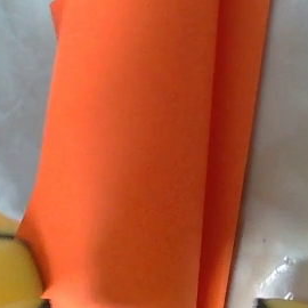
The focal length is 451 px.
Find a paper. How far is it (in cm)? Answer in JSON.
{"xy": [152, 100], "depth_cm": 8.8}
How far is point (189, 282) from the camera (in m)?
0.098
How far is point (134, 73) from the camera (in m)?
0.088
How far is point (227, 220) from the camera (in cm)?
9.8
